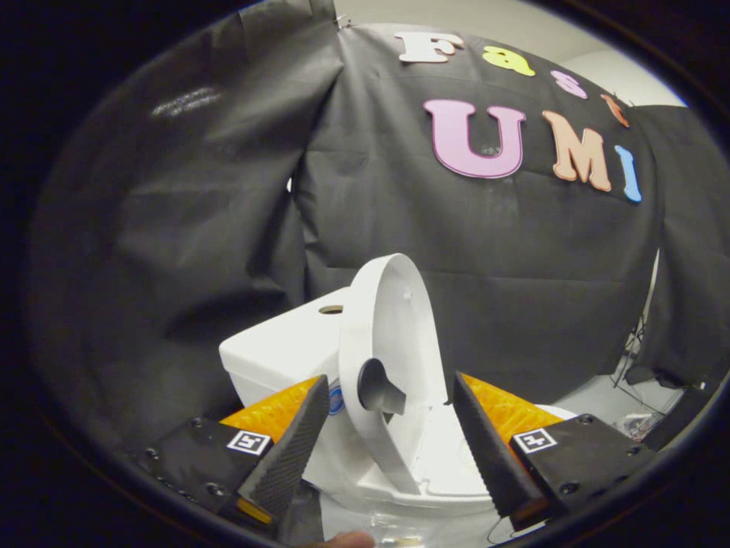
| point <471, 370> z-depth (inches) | 26.1 |
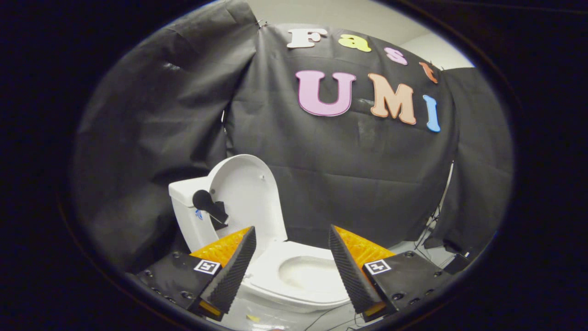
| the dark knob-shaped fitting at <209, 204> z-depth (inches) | 9.8 |
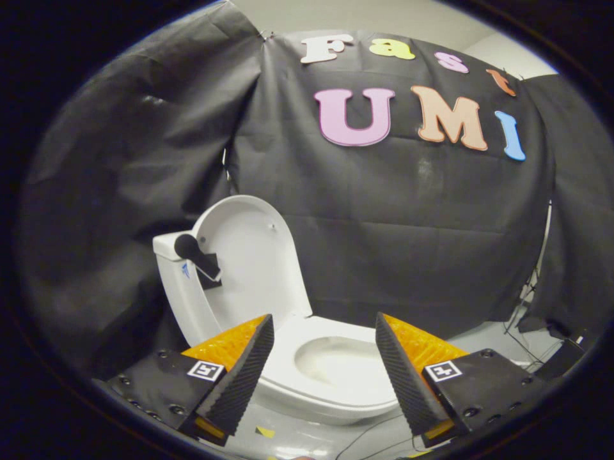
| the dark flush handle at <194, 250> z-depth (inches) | 12.2 |
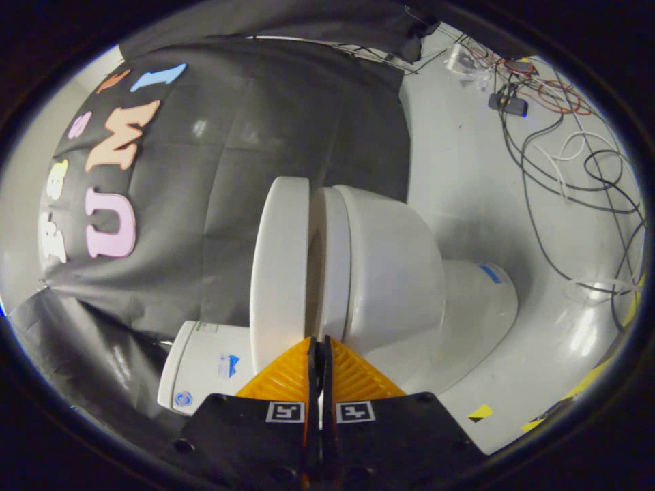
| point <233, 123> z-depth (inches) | 22.3 |
